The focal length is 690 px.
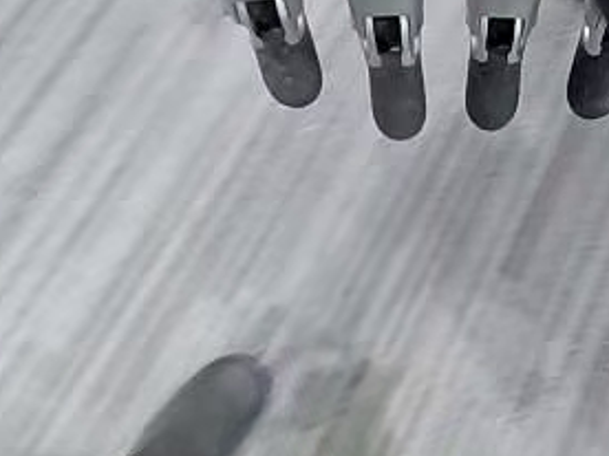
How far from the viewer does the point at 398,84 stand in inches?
6.74

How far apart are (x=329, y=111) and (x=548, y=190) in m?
0.194

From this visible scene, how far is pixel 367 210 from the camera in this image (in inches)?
22.22

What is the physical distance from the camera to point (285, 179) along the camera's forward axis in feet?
1.887

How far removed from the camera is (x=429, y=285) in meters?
0.550

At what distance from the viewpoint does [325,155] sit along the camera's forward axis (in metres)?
0.575

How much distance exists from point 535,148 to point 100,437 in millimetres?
402

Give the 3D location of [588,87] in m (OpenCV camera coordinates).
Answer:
(0.075, -0.038, 0.174)

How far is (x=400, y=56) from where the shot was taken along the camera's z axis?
0.524 ft

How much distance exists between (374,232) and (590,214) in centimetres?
18.0

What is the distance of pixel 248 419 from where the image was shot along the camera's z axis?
0.543 meters

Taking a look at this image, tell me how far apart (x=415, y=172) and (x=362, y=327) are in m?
0.133

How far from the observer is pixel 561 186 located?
547mm

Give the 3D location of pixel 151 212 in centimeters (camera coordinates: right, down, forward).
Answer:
(-11.7, -1.3, 58.2)

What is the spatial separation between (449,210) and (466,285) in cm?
6.3

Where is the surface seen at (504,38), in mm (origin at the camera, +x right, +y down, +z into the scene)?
(46, -44, 153)

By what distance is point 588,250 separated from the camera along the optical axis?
536 mm
